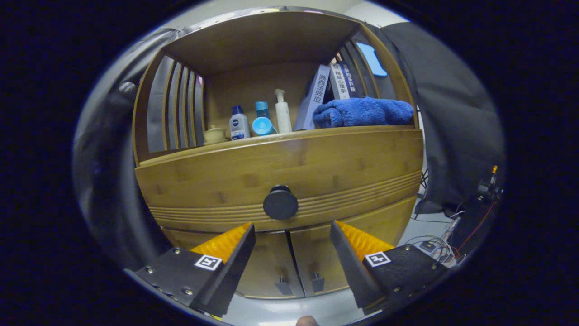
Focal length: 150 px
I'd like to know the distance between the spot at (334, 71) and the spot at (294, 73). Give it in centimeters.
21.5 centimeters

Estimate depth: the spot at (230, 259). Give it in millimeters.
76 millimeters

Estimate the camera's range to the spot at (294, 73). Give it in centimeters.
51.7 centimeters

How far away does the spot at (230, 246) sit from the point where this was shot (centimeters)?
9.3 centimeters

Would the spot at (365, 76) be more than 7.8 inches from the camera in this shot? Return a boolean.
True

